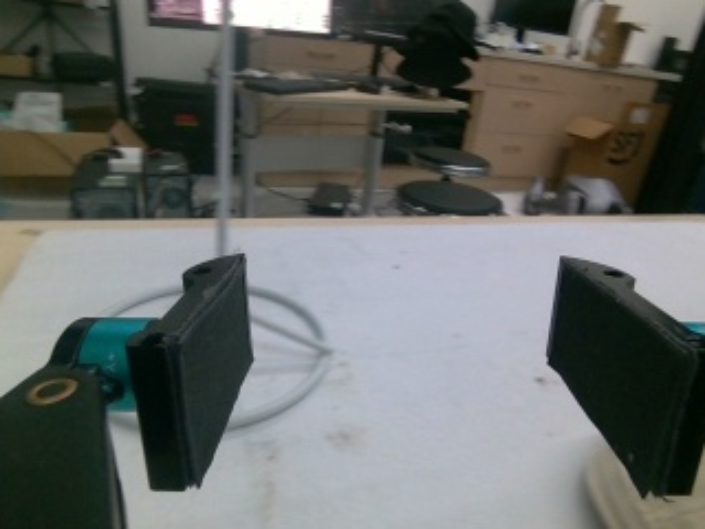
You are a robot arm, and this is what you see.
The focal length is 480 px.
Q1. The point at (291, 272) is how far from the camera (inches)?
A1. 14.8

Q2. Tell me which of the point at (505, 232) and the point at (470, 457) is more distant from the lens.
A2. point at (505, 232)

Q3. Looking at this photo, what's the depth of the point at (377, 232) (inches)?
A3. 18.6

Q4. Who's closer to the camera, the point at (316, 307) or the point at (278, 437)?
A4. point at (278, 437)

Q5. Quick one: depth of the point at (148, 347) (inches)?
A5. 2.7

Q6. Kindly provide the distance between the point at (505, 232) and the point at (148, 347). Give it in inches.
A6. 19.1

